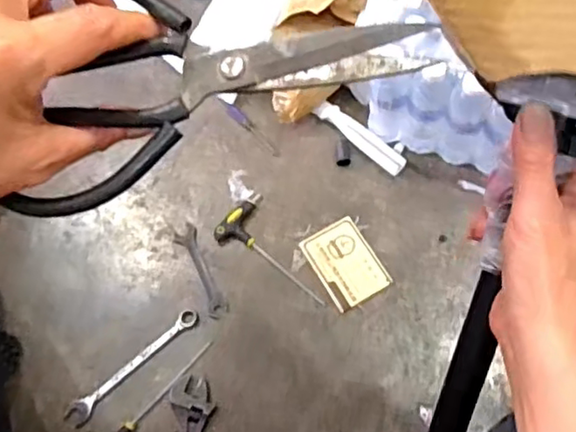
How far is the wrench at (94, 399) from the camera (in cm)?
89.4
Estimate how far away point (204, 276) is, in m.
0.954
